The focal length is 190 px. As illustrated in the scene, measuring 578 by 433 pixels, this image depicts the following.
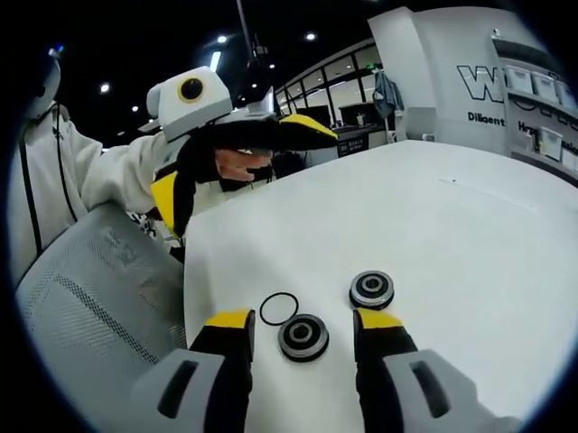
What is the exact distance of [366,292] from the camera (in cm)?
15.7

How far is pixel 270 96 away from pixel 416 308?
2.715 ft

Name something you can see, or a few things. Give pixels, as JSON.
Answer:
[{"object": "loose black rubber ring", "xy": [279, 308]}]

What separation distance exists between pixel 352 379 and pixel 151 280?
0.291 meters

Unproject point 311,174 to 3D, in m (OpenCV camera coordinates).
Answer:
(0.040, -0.155, 0.611)

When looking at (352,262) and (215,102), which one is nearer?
(215,102)

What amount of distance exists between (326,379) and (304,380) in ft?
0.056

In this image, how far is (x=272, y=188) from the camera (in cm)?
57.3

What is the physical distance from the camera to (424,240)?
0.215 m

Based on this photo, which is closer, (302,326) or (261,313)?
(302,326)

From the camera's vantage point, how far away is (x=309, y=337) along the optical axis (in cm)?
13.0

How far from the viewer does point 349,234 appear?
0.898 feet

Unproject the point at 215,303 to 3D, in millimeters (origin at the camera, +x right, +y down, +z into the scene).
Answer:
(-105, 103, 209)

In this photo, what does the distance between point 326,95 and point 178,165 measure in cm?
476.9

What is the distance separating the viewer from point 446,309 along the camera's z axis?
0.408ft

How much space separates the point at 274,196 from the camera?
503 mm

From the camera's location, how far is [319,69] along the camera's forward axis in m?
3.433

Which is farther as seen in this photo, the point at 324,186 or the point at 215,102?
the point at 324,186
